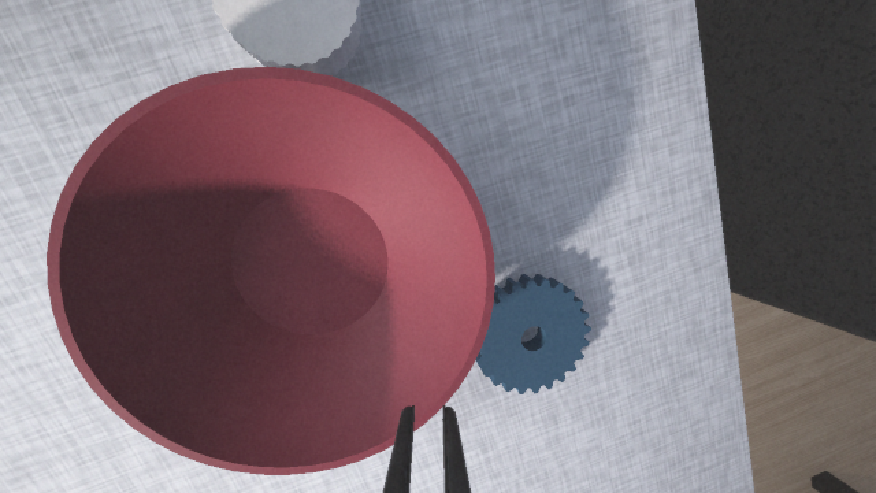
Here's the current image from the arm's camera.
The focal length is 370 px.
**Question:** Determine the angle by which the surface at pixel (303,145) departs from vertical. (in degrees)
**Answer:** 43 degrees.

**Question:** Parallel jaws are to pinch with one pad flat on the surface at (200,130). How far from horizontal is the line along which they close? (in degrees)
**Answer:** 39 degrees.

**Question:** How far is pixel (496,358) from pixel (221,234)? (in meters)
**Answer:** 0.133 metres.

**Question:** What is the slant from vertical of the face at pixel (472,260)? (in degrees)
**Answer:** 33 degrees.

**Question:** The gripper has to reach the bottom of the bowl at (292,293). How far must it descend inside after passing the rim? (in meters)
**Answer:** 0.039 metres.

